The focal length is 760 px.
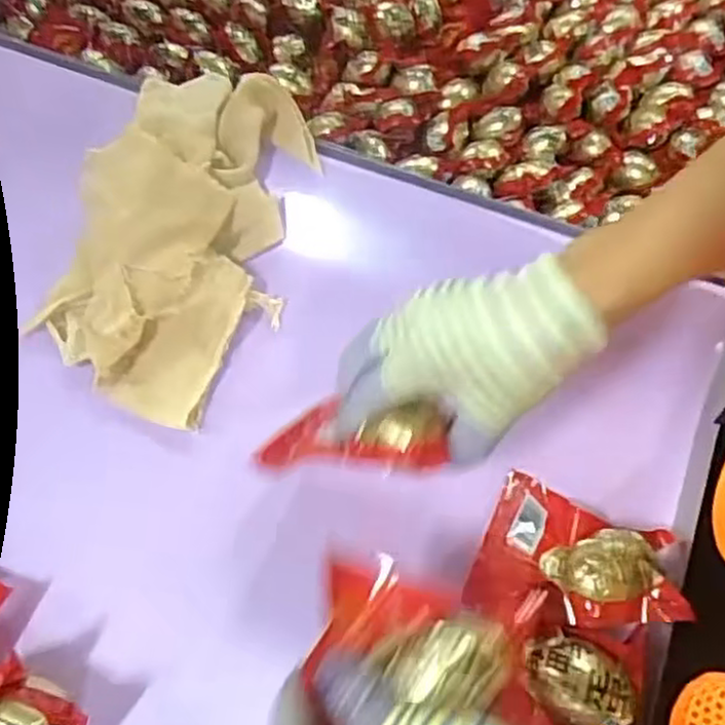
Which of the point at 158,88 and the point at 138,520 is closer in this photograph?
the point at 138,520

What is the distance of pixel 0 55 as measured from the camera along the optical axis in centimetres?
58.7

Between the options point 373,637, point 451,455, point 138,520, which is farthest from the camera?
point 138,520

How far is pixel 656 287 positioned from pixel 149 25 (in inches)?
29.34

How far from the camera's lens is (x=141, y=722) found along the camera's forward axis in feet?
1.42

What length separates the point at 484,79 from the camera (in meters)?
0.88

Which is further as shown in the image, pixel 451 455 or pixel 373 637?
pixel 451 455

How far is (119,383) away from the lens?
501 millimetres

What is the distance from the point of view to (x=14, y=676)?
0.41 m

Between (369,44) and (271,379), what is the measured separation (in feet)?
1.70

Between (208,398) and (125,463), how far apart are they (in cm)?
6.8

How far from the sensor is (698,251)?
343mm

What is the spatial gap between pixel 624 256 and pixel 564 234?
176mm

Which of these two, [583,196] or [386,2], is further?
[386,2]

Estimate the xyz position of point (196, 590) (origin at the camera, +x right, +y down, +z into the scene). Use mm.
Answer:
(-101, 139, 465)

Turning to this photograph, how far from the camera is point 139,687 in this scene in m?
0.44

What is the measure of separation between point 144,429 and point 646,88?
0.66m

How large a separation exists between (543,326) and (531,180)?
490 millimetres

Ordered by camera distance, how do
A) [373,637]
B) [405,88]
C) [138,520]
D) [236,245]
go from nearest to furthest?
[373,637] → [138,520] → [236,245] → [405,88]

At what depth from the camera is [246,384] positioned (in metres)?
0.51

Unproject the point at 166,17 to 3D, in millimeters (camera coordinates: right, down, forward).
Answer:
(-228, -401, 887)

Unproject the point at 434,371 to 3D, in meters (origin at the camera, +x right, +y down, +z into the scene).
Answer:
(0.035, 0.004, 0.367)

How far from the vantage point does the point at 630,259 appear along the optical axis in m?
0.35
